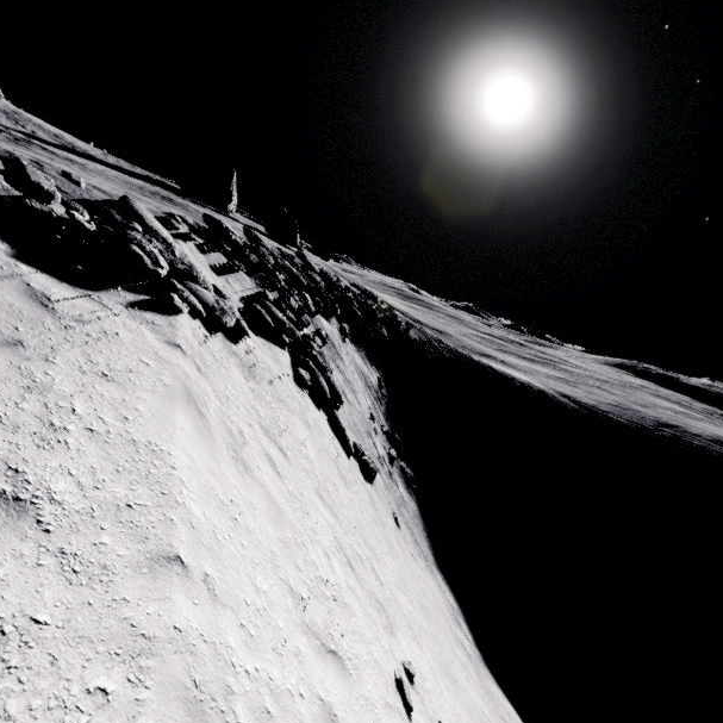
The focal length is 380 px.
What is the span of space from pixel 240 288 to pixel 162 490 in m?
11.6

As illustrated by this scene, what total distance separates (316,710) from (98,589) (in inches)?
121

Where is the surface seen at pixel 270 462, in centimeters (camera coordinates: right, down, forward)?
(-186, 206, 775)

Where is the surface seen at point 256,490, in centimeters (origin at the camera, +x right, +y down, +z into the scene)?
(-177, 216, 640)

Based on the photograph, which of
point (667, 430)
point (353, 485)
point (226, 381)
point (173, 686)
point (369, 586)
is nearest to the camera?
point (173, 686)

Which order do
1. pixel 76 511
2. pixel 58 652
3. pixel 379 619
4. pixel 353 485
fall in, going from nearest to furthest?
1. pixel 58 652
2. pixel 76 511
3. pixel 379 619
4. pixel 353 485

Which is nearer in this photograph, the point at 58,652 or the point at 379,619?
the point at 58,652

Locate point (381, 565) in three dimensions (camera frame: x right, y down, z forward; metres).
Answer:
(0.61, 6.28, 11.81)

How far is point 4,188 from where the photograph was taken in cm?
742

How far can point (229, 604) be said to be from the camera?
13.0 feet

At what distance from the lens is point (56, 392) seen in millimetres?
4127

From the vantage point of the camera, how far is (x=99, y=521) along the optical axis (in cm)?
337

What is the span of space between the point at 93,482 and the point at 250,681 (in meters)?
2.41

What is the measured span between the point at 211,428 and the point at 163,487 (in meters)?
2.02

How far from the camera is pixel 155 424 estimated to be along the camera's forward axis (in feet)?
15.9

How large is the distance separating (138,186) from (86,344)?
30.0 metres

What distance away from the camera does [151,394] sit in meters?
5.24

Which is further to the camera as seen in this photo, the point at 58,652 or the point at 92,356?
the point at 92,356

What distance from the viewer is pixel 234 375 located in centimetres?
882

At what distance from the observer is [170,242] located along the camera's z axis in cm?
927

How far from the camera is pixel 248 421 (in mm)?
7927

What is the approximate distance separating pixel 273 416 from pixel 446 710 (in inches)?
346

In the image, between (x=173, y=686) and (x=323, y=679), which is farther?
(x=323, y=679)
